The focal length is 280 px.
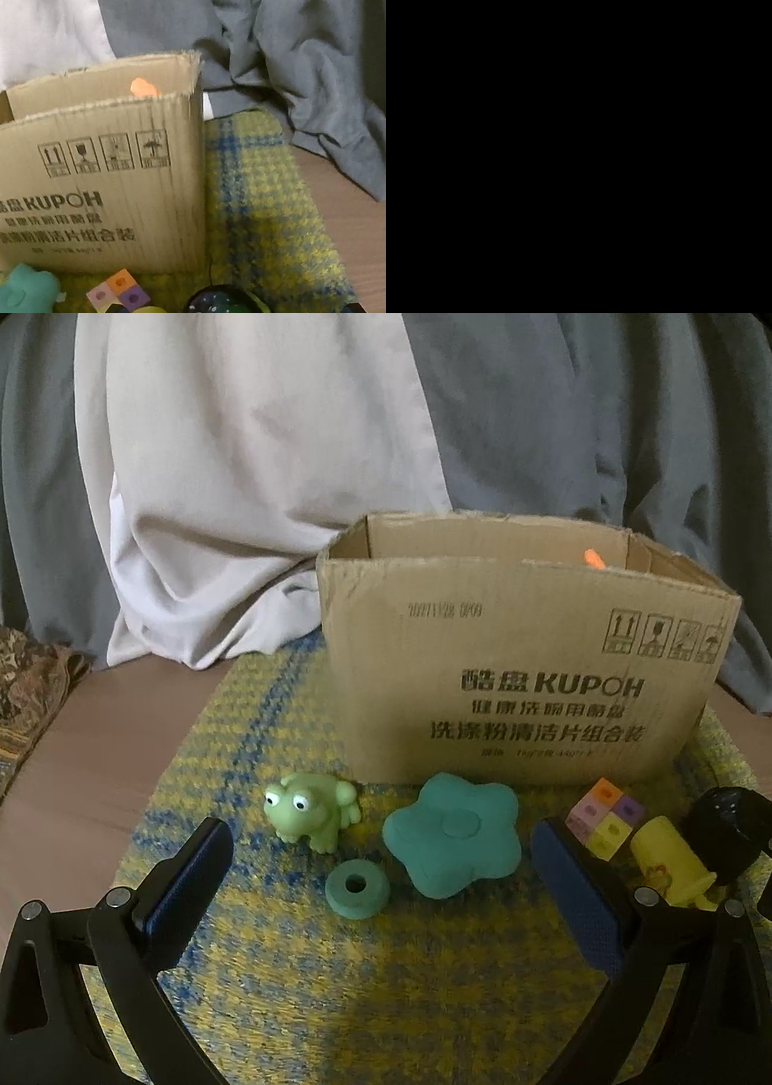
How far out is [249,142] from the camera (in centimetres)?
40.3

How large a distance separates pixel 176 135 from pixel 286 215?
17.2 cm

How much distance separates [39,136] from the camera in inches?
5.90

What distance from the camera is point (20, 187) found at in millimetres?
170

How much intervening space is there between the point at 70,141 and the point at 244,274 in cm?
16.6

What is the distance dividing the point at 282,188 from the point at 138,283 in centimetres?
18.8

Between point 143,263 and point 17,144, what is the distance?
13.0cm

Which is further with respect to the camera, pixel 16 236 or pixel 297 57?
pixel 297 57

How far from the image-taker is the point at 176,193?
169 millimetres

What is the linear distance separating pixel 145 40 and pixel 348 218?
37.6 cm

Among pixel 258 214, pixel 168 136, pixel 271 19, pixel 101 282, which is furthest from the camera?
pixel 271 19

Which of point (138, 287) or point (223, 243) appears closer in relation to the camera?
point (138, 287)

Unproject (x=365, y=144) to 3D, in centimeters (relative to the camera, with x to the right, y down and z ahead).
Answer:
(22.9, -2.8, 33.2)

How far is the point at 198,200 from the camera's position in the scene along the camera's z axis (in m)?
0.178

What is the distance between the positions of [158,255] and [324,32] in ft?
1.187

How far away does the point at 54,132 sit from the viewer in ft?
0.487

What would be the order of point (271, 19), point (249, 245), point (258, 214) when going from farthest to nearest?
point (271, 19), point (258, 214), point (249, 245)

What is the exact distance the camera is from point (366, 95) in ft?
1.198

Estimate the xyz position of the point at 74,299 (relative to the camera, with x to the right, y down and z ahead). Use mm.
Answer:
(-106, 114, 204)

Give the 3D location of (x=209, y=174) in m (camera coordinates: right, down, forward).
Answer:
(0.019, 0.021, 0.342)

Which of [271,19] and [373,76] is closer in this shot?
[271,19]

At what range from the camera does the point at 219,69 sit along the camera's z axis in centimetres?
43.9

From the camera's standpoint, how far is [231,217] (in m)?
0.272
